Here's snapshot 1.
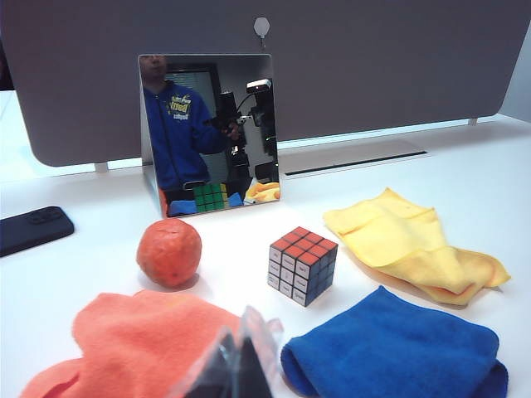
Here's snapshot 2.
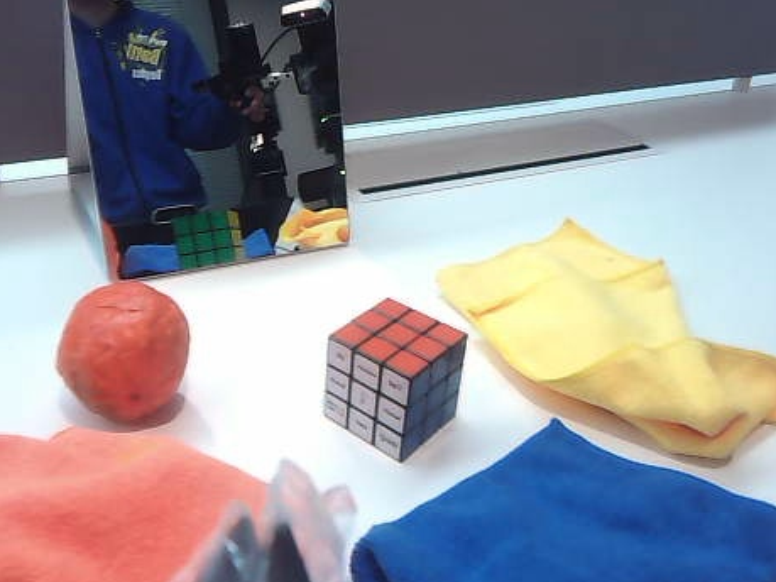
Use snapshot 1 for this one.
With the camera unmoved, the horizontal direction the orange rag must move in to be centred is right.
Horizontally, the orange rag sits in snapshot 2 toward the left.
